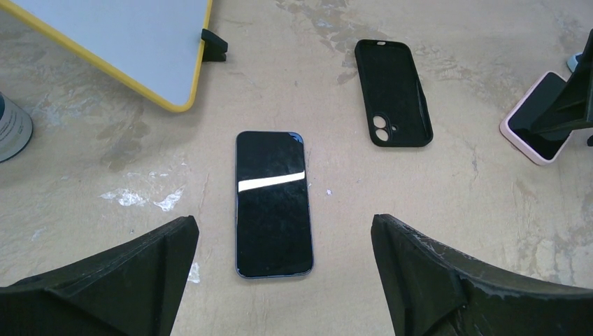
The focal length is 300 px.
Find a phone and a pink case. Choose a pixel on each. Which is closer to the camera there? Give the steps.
Phone: pixel (273, 218), depth ≈ 28.5 cm
Pink case: pixel (540, 161), depth ≈ 36.8 cm
Compare the depths: 28.5 < 36.8
Closer: phone
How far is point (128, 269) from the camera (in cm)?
8.9
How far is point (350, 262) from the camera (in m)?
0.291
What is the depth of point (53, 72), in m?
0.308
